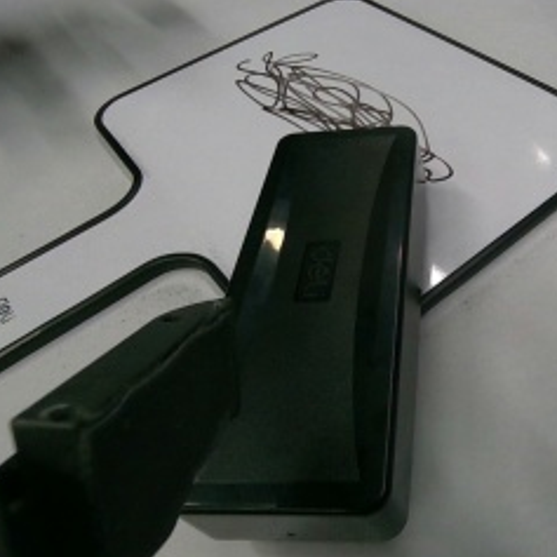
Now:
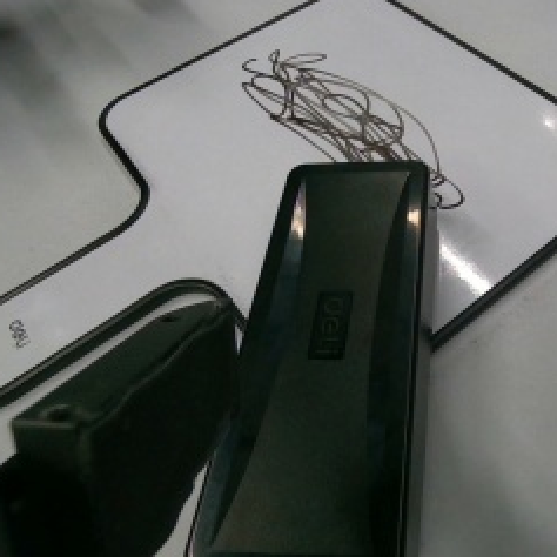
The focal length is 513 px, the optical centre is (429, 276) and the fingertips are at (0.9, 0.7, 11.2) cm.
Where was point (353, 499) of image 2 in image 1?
[339, 429]
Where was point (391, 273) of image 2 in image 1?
[378, 227]
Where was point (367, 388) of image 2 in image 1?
[354, 327]
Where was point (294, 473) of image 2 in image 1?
[279, 407]
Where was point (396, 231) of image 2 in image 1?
[383, 188]
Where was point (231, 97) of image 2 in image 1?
[225, 93]
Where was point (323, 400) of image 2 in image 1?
[308, 340]
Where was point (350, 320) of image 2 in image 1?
[338, 265]
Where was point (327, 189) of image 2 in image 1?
[315, 154]
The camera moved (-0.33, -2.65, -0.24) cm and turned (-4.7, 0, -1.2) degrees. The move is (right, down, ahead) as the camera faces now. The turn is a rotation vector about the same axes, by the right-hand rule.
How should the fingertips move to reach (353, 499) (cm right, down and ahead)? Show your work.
Match in image 1: (339, 429)
Lens distortion: small
Corrected for the turn = (339, 429) rotated by (4.7, 0, 1.2) degrees = (338, 382)
Parallax in y = 382 - 499 = -117 px
Pixels from centre = 382 - 276 = 106 px
Depth = (focal length * move down - pixels from centre * move ahead) / parallax = (513 * (-2.65) - 106 * (-0.24)) / (-117) = (-1359.45 - (-25.44)) / (-117) = -1334.01 / (-117) = 11.4 cm
Right of the camera = (x - centre x) * depth / focal length = (353 - 429) * 11.4 / 513 = -1.7 cm
Down from the camera = (y - centre y) * depth / focal length = (499 - 276) * 11.4 / 513 = 5.0 cm
From the fingertips = (right, down, depth) - fingertips = (-1.7, 5.0, 11.4) - (0.9, 0.7, 11.2) = (-2.6, 4.3, 0.2) cm
Between the fingers? no
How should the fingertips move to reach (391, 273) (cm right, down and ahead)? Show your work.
Match in image 1: (378, 227)
Lens distortion: small
Corrected for the turn = (378, 227) rotated by (4.7, 0, 1.2) degrees = (379, 183)
Parallax in y = 183 - 273 = -90 px
Pixels from centre = 183 - 276 = -93 px
Depth = (focal length * move down - pixels from centre * move ahead) / parallax = (513 * (-2.65) - (-93) * (-0.24)) / (-90) = (-1359.45 - 22.32) / (-90) = -1381.77 / (-90) = 15.4 cm
Right of the camera = (x - centre x) * depth / focal length = (391 - 429) * 15.4 / 513 = -1.1 cm
Down from the camera = (y - centre y) * depth / focal length = (273 - 276) * 15.4 / 513 = -0.1 cm
From the fingertips = (right, down, depth) - fingertips = (-1.1, -0.1, 15.4) - (0.9, 0.7, 11.2) = (-2.0, -0.8, 4.2) cm
Between the fingers? no
